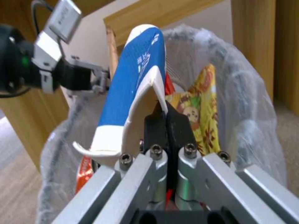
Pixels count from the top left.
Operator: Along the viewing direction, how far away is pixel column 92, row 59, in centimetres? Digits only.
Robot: 131
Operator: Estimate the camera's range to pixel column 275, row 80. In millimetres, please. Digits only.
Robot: 665
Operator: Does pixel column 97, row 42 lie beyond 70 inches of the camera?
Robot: No.
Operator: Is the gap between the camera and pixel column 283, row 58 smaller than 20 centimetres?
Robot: No.
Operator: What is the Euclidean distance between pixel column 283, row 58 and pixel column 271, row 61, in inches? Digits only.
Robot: 4
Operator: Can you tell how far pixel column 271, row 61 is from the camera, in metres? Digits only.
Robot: 0.55
